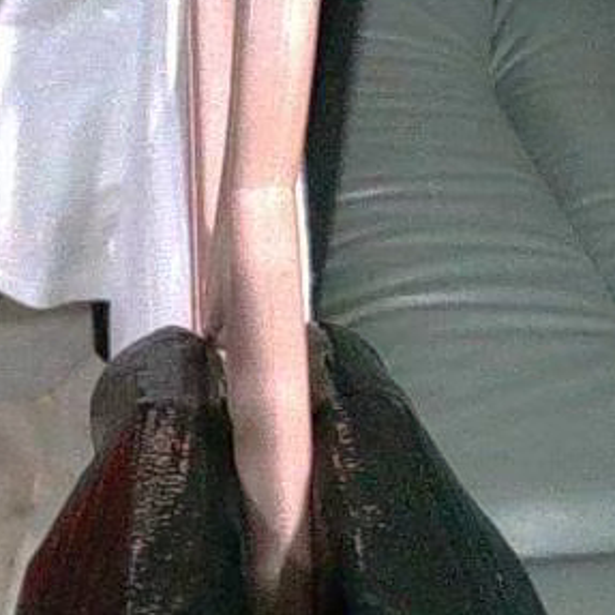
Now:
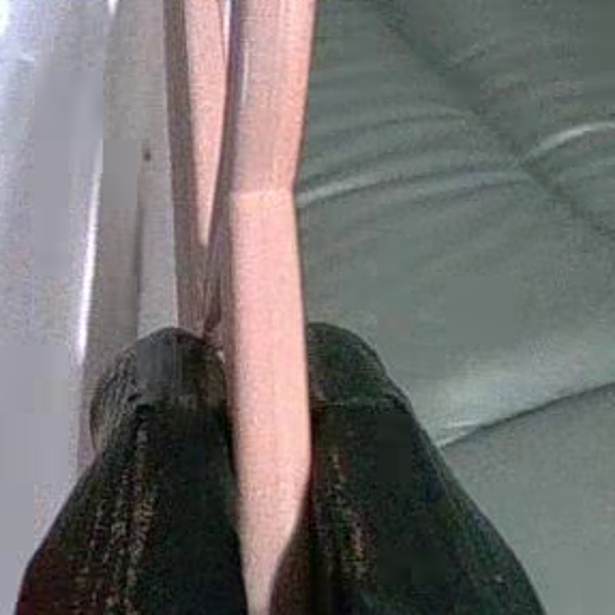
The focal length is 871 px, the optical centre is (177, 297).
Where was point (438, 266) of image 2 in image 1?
[520, 396]
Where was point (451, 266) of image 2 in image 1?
[532, 399]
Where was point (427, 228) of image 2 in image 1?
[518, 357]
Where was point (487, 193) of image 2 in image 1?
[584, 338]
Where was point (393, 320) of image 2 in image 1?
[464, 436]
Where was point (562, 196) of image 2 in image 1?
out of view
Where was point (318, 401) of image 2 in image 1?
on the gripper
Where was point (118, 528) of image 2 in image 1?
on the gripper
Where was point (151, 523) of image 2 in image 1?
on the gripper
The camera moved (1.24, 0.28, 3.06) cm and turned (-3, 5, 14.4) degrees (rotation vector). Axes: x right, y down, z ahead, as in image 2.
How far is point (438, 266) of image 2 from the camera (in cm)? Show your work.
Match in image 1: (520, 396)
Lens distortion: small
Corrected for the turn = (520, 396) rotated by (3, -5, -14.4) degrees = (443, 272)
Shift in y = 272 - 266 = 6 px, too small to triangulate
Depth: about 49.4 cm
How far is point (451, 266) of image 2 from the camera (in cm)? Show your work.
Match in image 1: (532, 399)
Lens distortion: small
Corrected for the turn = (532, 399) rotated by (3, -5, -14.4) degrees = (454, 272)
Shift in y = 272 - 266 = 6 px, too small to triangulate
Depth: about 49.5 cm
